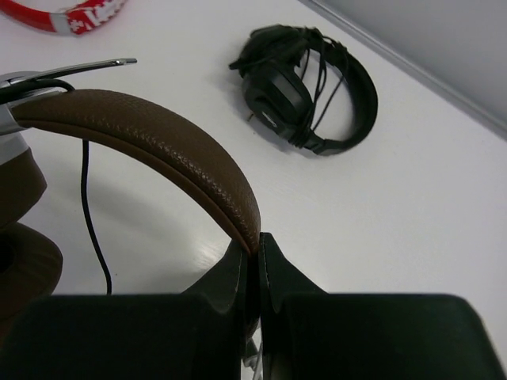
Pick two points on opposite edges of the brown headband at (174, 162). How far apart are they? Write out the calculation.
True size ≈ 7.8 cm
Endpoints: (56, 96), (257, 209)
Size in the image = √((257 - 56)² + (209 - 96)²) = 231 px
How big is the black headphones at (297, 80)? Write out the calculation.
True size ≈ 18.8 cm
Endpoints: (244, 45), (370, 130)
Size in the image = √((370 - 244)² + (130 - 45)²) = 152 px
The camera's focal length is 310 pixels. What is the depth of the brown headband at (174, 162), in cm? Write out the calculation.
Distance = focal length × true size / size in the image = 310 × 7.8 / 231 = 10.5 cm
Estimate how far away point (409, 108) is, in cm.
47.9
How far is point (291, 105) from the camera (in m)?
0.341
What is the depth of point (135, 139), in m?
0.095
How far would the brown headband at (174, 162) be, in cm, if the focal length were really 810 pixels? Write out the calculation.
Distance = focal length × true size / size in the image = 810 × 7.8 / 231 = 27.4 cm
